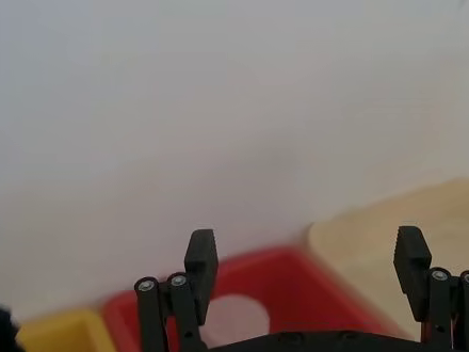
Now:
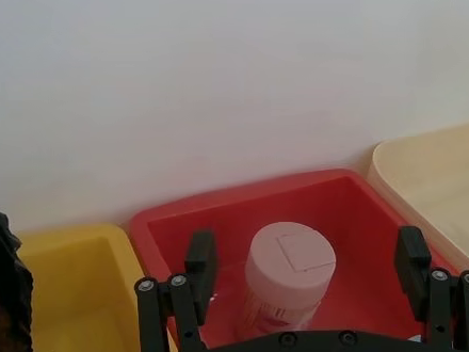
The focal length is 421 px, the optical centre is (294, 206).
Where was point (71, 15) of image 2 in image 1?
[55, 163]
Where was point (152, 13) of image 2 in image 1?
[114, 153]
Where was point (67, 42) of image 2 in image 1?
[52, 181]
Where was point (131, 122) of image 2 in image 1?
[101, 229]
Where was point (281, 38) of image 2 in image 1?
[217, 155]
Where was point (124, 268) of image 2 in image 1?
[100, 348]
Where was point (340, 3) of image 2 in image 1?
[262, 124]
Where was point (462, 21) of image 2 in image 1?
[372, 120]
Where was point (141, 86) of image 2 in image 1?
[108, 204]
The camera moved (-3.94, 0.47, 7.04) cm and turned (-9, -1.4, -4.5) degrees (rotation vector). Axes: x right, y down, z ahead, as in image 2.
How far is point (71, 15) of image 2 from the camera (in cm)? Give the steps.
In image 1: (55, 163)
Lens distortion: small
With the camera's turn undone = (55, 163) rotated by (9, 1.4, 4.5) degrees = (68, 77)
Disparity in y = 77 - 15 = 62 px
Pixels from centre = 77 - 206 = -129 px
Depth = (focal length * move down - pixels from centre * move ahead) / disparity = (421 * 0.47 - (-129) * 7.04) / 62 = (197.87 - (-908.16)) / 62 = 1106.03 / 62 = 17.8 cm
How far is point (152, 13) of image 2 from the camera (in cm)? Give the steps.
In image 1: (114, 153)
Lens distortion: small
With the camera's turn undone = (114, 153) rotated by (9, 1.4, 4.5) degrees = (127, 71)
Disparity in y = 71 - 13 = 58 px
Pixels from centre = 71 - 206 = -135 px
Depth = (focal length * move down - pixels from centre * move ahead) / disparity = (421 * 0.47 - (-135) * 7.04) / 58 = (197.87 - (-950.4)) / 58 = 1148.27 / 58 = 19.8 cm
